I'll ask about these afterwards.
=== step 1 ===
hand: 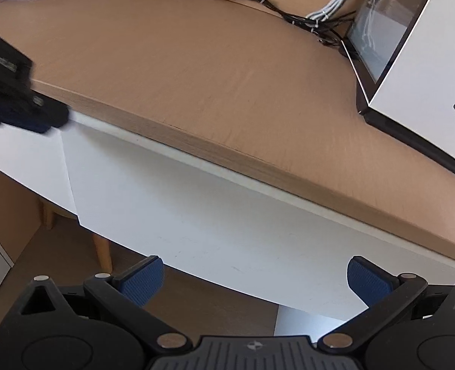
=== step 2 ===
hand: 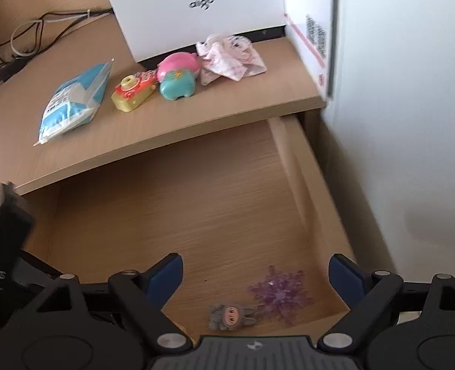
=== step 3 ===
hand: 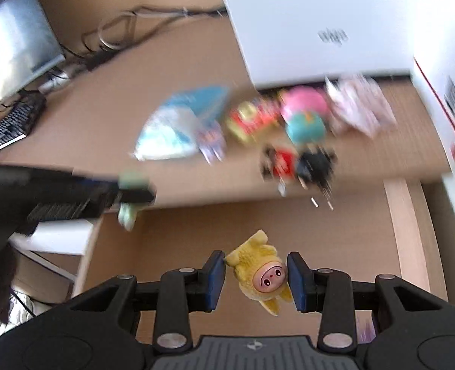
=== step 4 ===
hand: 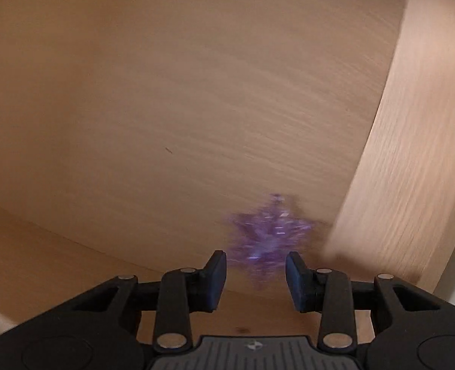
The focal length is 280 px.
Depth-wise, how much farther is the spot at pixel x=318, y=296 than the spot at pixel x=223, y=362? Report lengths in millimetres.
approximately 37 millimetres
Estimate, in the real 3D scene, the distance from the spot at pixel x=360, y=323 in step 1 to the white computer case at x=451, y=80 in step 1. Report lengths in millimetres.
approximately 348 millimetres
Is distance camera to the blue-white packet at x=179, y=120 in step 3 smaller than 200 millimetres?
no
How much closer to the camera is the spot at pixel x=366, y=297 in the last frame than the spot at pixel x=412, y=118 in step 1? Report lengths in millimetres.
226 millimetres
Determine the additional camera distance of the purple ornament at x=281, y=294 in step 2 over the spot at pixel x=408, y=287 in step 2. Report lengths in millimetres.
approximately 212 millimetres
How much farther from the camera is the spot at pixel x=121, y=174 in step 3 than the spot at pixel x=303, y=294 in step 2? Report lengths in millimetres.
81 millimetres
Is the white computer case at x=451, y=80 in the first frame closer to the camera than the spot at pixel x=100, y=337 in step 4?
no
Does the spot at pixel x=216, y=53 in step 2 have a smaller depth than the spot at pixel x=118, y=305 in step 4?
no
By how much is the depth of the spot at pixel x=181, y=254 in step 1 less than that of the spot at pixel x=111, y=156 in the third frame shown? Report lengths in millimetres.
112 millimetres
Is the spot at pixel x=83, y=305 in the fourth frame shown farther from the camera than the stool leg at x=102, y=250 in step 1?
no
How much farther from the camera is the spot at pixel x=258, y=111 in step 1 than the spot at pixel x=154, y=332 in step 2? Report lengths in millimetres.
198 millimetres
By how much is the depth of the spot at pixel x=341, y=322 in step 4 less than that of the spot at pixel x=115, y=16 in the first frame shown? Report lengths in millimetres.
309 millimetres
